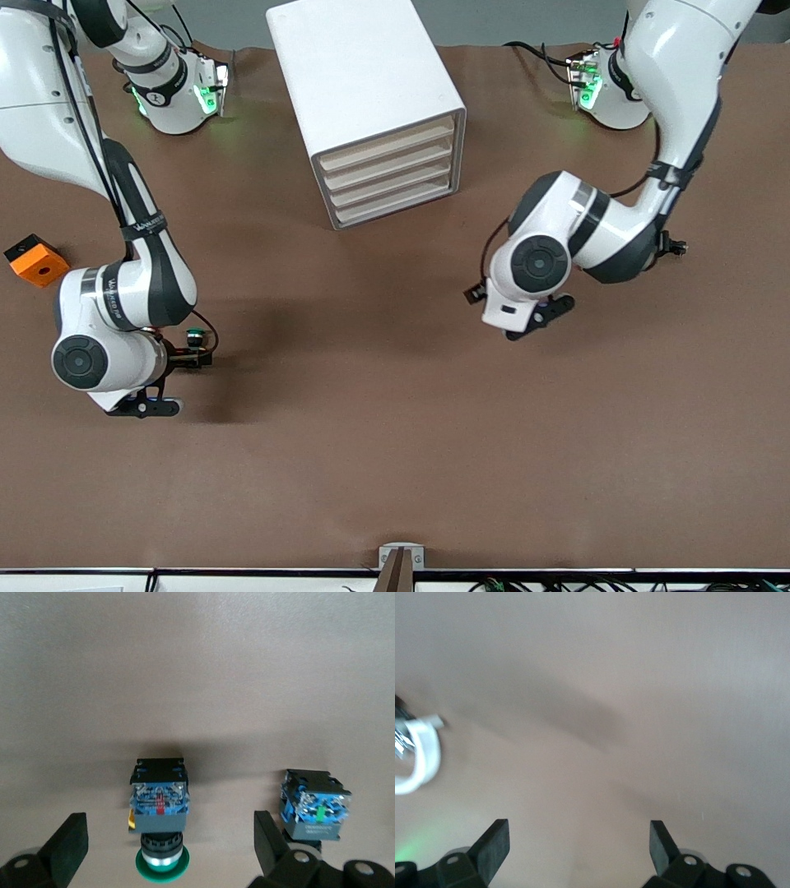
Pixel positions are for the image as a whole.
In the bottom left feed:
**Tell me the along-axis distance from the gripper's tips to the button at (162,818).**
Still 12 mm.

